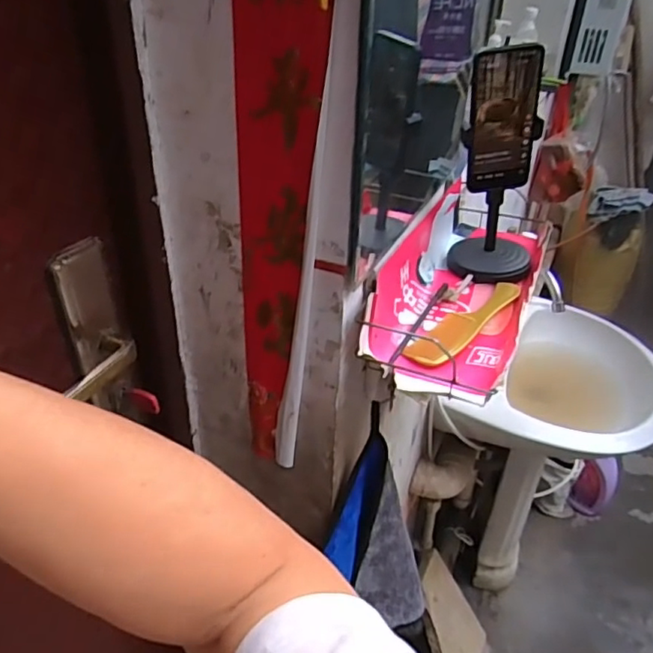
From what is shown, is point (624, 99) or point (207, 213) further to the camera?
point (624, 99)

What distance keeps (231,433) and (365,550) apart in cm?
23.9

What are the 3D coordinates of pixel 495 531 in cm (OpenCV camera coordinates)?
(46.3, 56.2, 156.7)

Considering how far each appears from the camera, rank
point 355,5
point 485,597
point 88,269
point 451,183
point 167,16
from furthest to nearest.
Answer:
point 485,597 → point 451,183 → point 88,269 → point 167,16 → point 355,5

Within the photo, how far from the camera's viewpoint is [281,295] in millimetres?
565

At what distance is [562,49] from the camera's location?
181.5 cm

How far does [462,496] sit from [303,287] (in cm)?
125.1

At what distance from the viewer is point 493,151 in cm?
68.4

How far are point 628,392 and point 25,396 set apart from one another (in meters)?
1.332

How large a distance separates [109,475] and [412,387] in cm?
39.2

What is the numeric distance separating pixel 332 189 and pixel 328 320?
0.136m

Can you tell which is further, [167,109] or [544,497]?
[544,497]

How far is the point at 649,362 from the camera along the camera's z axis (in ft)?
4.362

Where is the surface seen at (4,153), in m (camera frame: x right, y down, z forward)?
(-0.247, -0.133, 0.439)

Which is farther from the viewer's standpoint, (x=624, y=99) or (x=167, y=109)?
(x=624, y=99)

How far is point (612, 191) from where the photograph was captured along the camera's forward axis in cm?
250.1

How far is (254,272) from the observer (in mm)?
568

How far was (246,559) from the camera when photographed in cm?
25.0

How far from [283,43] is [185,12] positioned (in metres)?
0.089

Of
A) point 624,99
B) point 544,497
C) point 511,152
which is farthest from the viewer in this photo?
point 624,99

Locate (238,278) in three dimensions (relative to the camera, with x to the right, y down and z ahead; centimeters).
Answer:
(-9.0, -4.8, 58.3)

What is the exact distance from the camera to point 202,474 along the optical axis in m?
0.258

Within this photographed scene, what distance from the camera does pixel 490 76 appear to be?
0.628 meters
